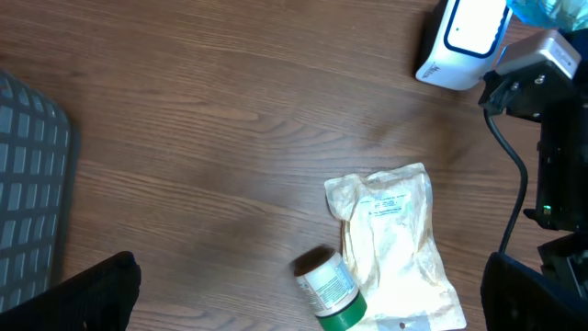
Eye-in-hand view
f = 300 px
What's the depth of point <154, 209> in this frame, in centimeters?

41.4 cm

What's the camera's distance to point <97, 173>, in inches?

16.2 in

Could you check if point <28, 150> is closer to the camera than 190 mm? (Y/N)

N

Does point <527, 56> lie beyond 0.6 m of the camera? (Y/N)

N

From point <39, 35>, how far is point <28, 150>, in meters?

0.220 m

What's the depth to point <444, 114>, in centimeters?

46.2 cm

